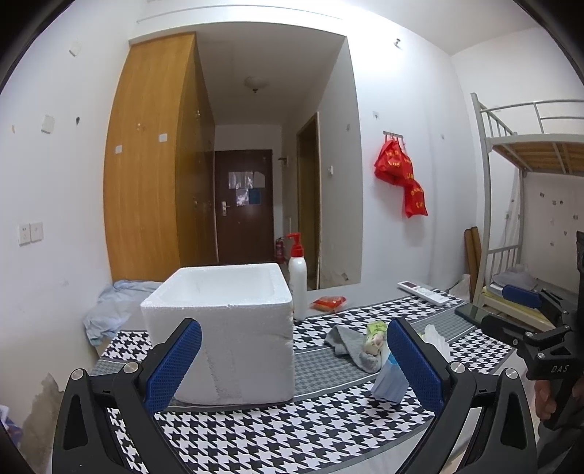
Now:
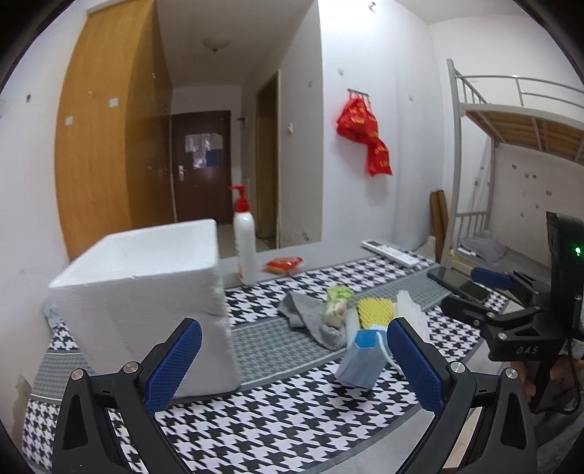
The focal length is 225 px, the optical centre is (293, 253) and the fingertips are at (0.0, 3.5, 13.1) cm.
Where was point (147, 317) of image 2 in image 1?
[233, 338]
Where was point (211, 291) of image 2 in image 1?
[287, 320]
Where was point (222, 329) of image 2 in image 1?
[290, 349]
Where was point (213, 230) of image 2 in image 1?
[280, 273]
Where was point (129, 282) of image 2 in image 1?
[223, 310]
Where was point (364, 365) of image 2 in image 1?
[393, 384]
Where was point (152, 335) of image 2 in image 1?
[233, 352]
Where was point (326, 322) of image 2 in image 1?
[365, 350]
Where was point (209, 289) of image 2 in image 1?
[286, 319]
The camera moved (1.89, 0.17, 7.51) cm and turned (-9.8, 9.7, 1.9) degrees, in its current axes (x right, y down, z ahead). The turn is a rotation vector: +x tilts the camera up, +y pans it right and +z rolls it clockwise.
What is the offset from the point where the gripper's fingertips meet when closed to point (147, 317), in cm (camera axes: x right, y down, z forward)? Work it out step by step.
In image 1: (233, 338)
Lens distortion: too large to triangulate
Depth by eye ≈ 15.3 cm
Right of the camera ≈ -12.2 cm
Down from the camera ≈ 5.3 cm
From the fingertips = (right, down, depth) - fingertips = (-12.2, 5.3, 15.3) - (0.0, 3.5, 13.1) = (-12.2, 1.8, 2.2) cm
Would closing now pinch that exact spot? no
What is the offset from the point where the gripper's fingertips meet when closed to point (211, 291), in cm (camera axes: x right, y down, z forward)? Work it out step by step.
In image 1: (287, 320)
Lens distortion: too large to triangulate
Depth by eye ≈ 16.8 cm
Right of the camera ≈ -6.5 cm
Down from the camera ≈ 3.0 cm
From the fingertips = (right, down, depth) - fingertips = (-6.5, 3.0, 16.8) - (0.0, 3.5, 13.1) = (-6.5, -0.5, 3.7) cm
Would closing now pinch that exact spot? no
